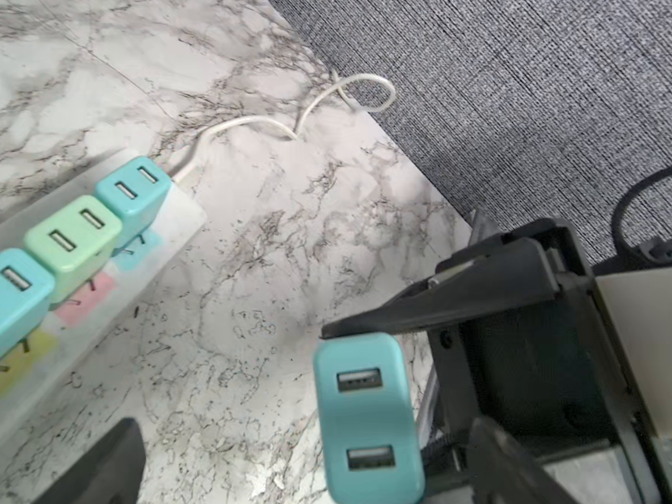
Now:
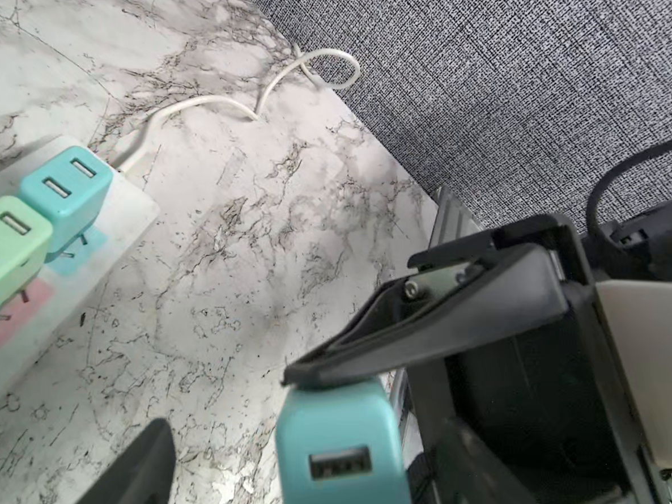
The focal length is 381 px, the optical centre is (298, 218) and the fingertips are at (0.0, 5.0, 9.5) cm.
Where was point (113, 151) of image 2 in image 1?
[166, 164]
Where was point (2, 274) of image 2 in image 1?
[81, 260]
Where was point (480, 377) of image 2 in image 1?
[495, 365]
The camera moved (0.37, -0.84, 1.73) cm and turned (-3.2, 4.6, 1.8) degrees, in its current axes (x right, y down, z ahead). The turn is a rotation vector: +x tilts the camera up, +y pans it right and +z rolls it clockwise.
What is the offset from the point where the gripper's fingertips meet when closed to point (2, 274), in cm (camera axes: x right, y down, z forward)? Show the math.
Same point in image 1: (81, 260)
Lens distortion: small
Without the rotation = (81, 260) rotated by (3.2, -4.6, -1.8) degrees = (41, 248)
Disparity in x = 41 - 2 = 39 px
Pixels from centre = 41 - 298 = -257 px
Depth = (focal length * move right - pixels from centre * move ahead) / disparity = (381 * 0.37 - (-257) * 1.73) / 39 = (140.97 - (-444.61)) / 39 = 585.58 / 39 = 15.0 cm
Right of the camera ≈ -11.7 cm
Down from the camera ≈ 2.0 cm
Offset = (right, down, depth) - fingertips = (-11.7, 2.0, 15.0) - (0.0, 5.0, 9.5) = (-11.7, -3.0, 5.5) cm
Between the fingers? no
